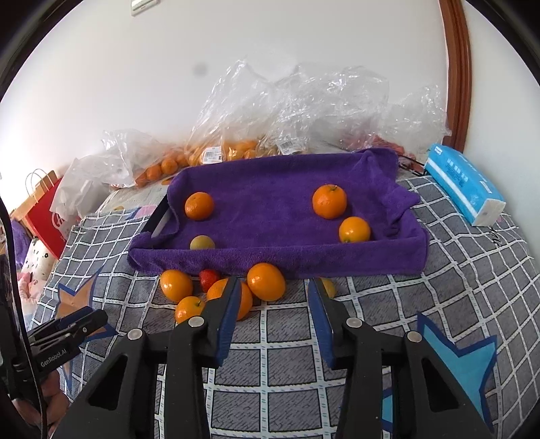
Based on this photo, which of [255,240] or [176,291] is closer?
[176,291]

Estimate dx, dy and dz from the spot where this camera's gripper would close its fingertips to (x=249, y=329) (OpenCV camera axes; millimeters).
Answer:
(-22, 48, 34)

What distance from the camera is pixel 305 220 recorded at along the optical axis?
9.89 inches

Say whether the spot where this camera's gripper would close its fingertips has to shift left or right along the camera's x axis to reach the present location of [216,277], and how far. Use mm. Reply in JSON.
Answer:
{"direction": "left", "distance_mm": 56}

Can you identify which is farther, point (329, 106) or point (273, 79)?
point (273, 79)

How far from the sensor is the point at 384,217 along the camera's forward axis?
23.4 cm

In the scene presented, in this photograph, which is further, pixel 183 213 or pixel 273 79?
pixel 273 79

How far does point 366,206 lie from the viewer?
0.258 m

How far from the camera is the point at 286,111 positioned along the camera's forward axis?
0.346 meters

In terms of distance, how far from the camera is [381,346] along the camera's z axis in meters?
0.065

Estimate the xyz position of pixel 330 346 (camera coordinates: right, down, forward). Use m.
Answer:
(0.021, 0.045, 0.069)

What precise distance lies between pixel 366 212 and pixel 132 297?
1.009 ft

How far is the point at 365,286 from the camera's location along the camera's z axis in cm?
18.0

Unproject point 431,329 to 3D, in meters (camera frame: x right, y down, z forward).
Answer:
(0.140, 0.089, 0.130)

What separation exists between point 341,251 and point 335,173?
19.0cm

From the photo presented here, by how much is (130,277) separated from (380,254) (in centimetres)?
28.6

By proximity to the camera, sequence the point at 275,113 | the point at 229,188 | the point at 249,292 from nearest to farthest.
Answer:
the point at 249,292 < the point at 229,188 < the point at 275,113

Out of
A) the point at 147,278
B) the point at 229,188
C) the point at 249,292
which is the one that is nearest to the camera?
the point at 249,292

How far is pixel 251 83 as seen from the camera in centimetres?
33.3

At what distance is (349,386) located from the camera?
0.155 ft

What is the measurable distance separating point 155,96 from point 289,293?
0.547 m

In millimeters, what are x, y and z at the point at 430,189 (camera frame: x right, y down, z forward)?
(250, -64, 259)

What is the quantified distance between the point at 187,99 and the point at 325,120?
0.335m

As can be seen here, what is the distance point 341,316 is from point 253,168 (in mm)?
296

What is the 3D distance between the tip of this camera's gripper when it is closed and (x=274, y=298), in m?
0.051

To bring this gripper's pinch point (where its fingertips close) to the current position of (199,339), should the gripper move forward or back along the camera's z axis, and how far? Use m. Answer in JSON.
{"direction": "back", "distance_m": 0.060}

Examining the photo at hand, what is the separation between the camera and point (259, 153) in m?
0.364
